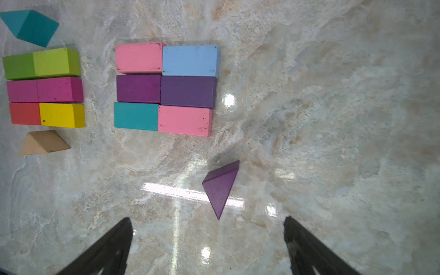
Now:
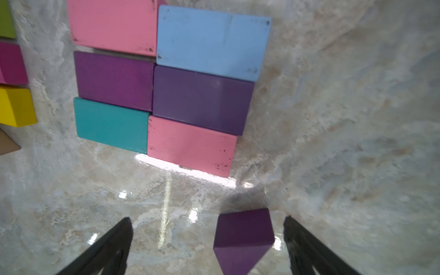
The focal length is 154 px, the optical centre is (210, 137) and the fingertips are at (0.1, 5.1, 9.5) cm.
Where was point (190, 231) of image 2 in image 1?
[190, 192]
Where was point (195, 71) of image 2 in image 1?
[183, 76]
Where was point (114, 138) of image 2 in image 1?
[137, 123]
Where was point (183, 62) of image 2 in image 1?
[176, 72]
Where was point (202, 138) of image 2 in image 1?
[190, 113]
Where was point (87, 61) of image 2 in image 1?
[124, 79]
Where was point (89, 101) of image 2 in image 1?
[123, 102]
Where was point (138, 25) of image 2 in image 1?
[152, 57]
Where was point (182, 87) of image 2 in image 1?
[176, 85]
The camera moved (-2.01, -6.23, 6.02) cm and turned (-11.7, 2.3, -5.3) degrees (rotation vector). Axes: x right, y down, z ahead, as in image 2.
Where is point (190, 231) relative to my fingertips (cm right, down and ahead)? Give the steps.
Same point in image 1: (190, 192)
Lens distortion: small
Without the rotation = (190, 192) rotated by (11.7, -2.3, 5.3) degrees = (181, 157)
Parallax in y = 157 − 231 = -74 px
Pixels from centre = 157 − 137 = 20 px
Depth = (focal length × move down − pixels from centre × move ahead) / parallax = (154 × (-6.23) − 20 × 6.02) / (-74) = (-959.42 − 120.4) / (-74) = -1079.82 / (-74) = 14.6 cm
Right of the camera ≈ -1.9 cm
Down from the camera ≈ 8.3 cm
From the fingertips = (right, down, depth) − fingertips = (-1.9, 8.3, 14.6) − (0.1, 5.1, 9.5) = (-2.0, 3.2, 5.1) cm
Would closing now pinch that exact spot? no
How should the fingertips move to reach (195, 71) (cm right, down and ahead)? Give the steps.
Same point in image 1: (183, 76)
Lens distortion: small, but non-square pixels can throw off triangulation
Depth ≈ 9.3 cm
Right of the camera ≈ -0.9 cm
Down from the camera ≈ -3.7 cm
From the fingertips = (right, down, depth) − fingertips = (-0.9, -3.7, 9.3) − (0.1, 5.1, 9.5) = (-1.0, -8.8, -0.2) cm
Would closing now pinch that exact spot? no
